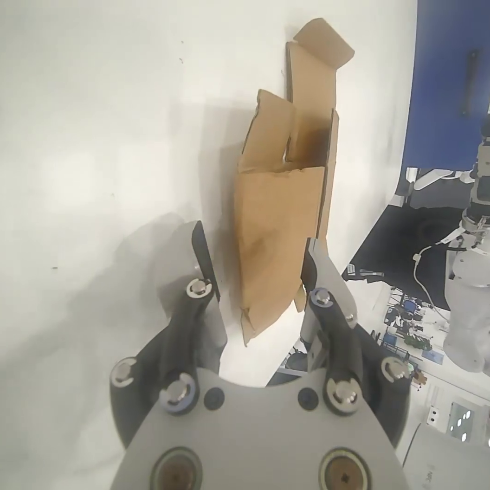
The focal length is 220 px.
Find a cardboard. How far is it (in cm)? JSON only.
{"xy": [299, 216], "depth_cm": 15.7}
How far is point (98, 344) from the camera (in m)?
0.098
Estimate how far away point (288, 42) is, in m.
0.138
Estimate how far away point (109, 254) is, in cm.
9.3
